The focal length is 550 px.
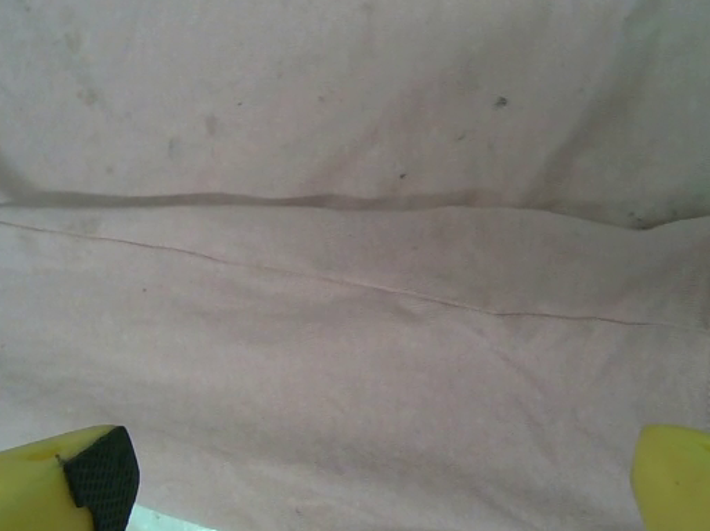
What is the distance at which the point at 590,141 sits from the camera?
172mm

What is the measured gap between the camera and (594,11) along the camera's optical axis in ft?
0.567

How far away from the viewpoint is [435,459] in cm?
18.4

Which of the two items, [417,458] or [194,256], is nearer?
[417,458]

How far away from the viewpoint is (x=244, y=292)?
0.212 m

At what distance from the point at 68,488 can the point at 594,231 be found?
154 mm

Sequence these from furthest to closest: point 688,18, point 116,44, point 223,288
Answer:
point 116,44
point 223,288
point 688,18

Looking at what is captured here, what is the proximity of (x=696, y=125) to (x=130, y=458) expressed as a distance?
6.93 inches

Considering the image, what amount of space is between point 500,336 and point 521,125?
71 mm

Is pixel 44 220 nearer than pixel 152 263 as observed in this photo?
No

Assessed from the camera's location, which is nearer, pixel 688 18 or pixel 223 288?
pixel 688 18

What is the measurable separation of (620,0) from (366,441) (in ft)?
0.563

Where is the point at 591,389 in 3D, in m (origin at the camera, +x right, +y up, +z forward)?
(0.074, -0.039, 0.169)

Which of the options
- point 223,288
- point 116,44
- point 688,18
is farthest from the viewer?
point 116,44

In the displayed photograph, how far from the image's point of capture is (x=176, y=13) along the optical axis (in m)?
0.229

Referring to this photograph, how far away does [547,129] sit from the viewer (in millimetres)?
176

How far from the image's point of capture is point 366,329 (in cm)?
19.5

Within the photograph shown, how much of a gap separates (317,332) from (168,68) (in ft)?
0.423

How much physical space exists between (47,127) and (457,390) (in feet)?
0.704

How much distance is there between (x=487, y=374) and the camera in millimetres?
180

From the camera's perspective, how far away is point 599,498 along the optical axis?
166mm

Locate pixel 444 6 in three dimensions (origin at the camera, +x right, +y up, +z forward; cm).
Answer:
(3.2, 9.3, 19.0)

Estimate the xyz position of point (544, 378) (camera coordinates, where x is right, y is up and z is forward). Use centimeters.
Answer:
(6.1, -3.6, 17.4)
